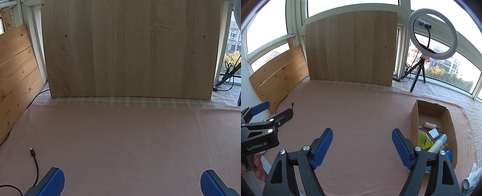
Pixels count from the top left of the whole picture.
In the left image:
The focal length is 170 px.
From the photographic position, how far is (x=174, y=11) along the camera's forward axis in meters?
0.410

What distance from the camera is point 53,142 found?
1.262 feet

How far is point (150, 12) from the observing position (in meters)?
0.420

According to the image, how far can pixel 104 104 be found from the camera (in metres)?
0.507

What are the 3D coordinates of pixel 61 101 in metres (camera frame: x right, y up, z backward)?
(-0.200, -0.009, -0.533)

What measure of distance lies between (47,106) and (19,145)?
17.0cm

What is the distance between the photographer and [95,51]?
48.4 centimetres

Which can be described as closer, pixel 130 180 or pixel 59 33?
pixel 130 180

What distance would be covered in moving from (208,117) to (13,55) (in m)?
0.641

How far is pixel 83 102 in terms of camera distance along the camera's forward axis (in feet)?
1.714

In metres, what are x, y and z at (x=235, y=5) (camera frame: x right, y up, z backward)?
(0.341, 0.304, -0.362)

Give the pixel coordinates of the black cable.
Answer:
(35, 166)

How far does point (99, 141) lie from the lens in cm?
38.0

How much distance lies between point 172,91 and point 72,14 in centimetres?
39.1

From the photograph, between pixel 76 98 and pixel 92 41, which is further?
pixel 76 98

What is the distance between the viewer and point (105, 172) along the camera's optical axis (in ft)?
1.013

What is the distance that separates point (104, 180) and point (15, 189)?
0.682ft
